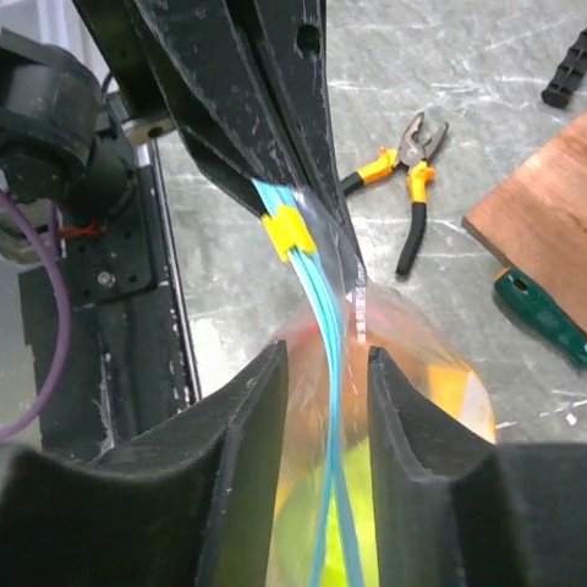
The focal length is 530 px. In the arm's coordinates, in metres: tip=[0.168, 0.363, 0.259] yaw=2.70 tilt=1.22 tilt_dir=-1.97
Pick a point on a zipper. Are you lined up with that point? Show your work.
Zipper: at (322, 294)
Going straight down, the gripper lands at: (378, 431)
Gap right in the image ≈ -0.003 m
Gap up in the image ≈ 0.022 m
Image right, in the arm's axes = (cos(yaw), sin(yaw)) = (cos(2.70), sin(2.70)) = (-0.904, 0.427)
Image up, in the arm's axes = (-sin(yaw), cos(yaw)) = (-0.427, -0.904)
Move = gap right × image right + gap up × image up = -0.003 × (-0.904, 0.427) + 0.022 × (-0.427, -0.904) = (-0.007, -0.021) m
Target = tip + move = (0.168, 0.363) + (-0.007, -0.021) = (0.161, 0.342) m
Distance to move = √((-0.007)² + (-0.021)²) = 0.022 m
Lined up (within 0.02 m)? 0.022 ≥ 0.02, so no
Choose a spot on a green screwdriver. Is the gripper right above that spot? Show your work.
Green screwdriver: at (544, 321)
Going straight down, the gripper lands at: (378, 431)
Gap right in the image ≈ 0.118 m
Gap up in the image ≈ 0.073 m
Image right, in the arm's axes = (cos(yaw), sin(yaw)) = (cos(2.70), sin(2.70)) = (-0.904, 0.427)
Image up, in the arm's axes = (-sin(yaw), cos(yaw)) = (-0.427, -0.904)
Move = gap right × image right + gap up × image up = 0.118 × (-0.904, 0.427) + 0.073 × (-0.427, -0.904) = (-0.138, -0.016) m
Target = tip + move = (0.168, 0.363) + (-0.138, -0.016) = (0.030, 0.347) m
Distance to move = √((-0.138)² + (-0.016)²) = 0.139 m
Lined up (within 0.02 m)? 0.139 ≥ 0.02, so no
